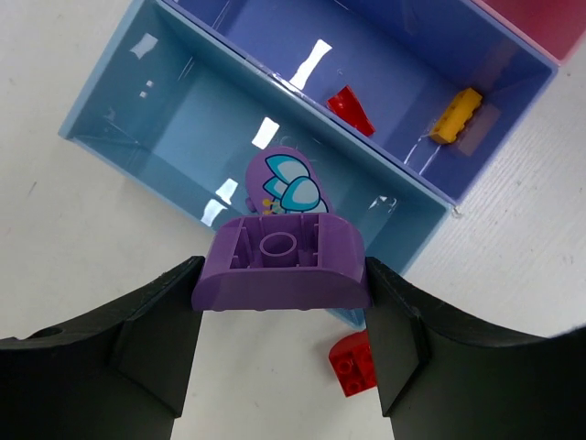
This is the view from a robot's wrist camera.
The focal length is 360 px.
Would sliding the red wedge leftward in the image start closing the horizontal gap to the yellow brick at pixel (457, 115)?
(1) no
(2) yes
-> 1
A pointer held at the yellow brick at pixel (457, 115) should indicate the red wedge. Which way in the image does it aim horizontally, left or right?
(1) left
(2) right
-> 1
